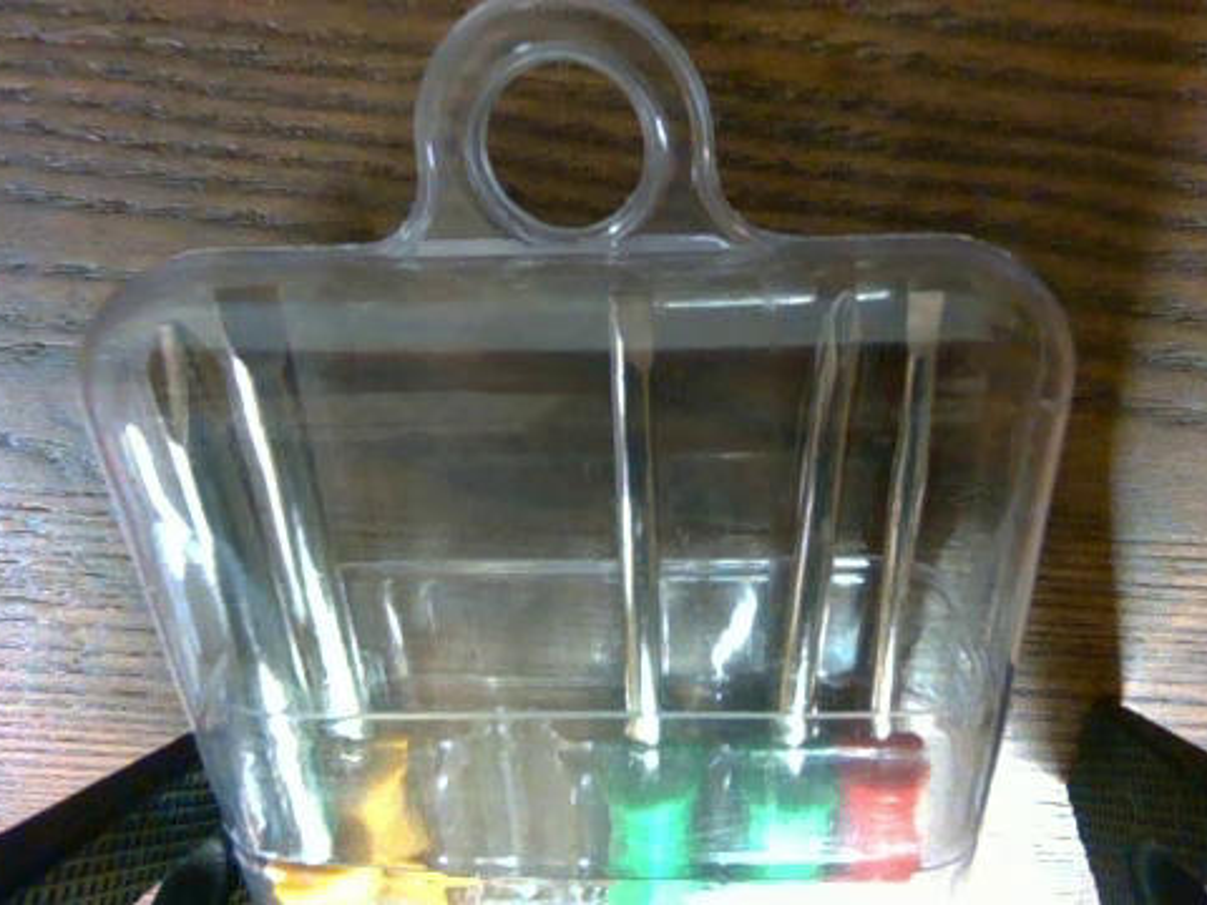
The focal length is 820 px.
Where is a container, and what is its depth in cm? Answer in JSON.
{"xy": [579, 491], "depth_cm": 7.7}
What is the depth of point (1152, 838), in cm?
8.0
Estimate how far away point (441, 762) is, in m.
0.082
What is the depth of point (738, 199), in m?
0.070
